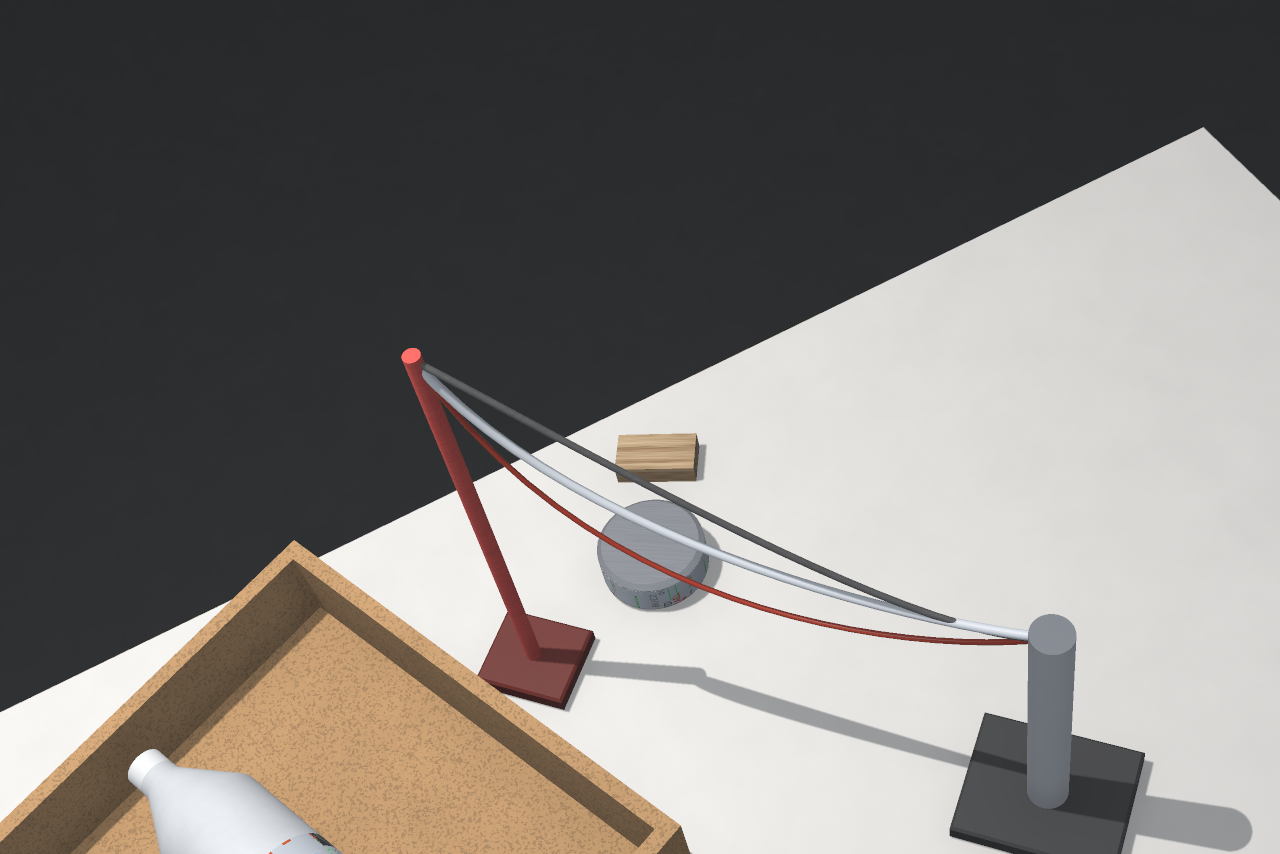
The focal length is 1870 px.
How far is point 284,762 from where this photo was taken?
1.43 meters

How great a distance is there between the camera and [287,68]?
3278mm

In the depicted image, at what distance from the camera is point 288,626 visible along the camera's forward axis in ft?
4.87

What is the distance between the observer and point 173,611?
262.0 cm

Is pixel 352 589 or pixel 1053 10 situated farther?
pixel 1053 10

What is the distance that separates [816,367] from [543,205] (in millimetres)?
1467

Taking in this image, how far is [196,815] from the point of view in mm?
1311

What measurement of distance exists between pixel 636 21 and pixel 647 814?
7.073 ft

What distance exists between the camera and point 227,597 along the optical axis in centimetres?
262.0

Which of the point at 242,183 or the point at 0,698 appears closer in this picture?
the point at 0,698

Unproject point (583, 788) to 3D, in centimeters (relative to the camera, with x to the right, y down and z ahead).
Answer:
(-4.0, 25.6, 132.5)

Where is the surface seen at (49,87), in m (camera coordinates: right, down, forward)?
(-1.059, -0.609, 3.352)

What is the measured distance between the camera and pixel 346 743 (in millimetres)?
1427

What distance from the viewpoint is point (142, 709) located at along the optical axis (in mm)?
1394

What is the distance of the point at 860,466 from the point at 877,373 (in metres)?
0.10

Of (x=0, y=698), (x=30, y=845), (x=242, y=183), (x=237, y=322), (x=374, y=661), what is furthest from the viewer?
(x=242, y=183)

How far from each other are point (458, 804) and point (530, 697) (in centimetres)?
9.7

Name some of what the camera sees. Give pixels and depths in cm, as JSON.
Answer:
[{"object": "block", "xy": [659, 456], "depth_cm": 152.3}]
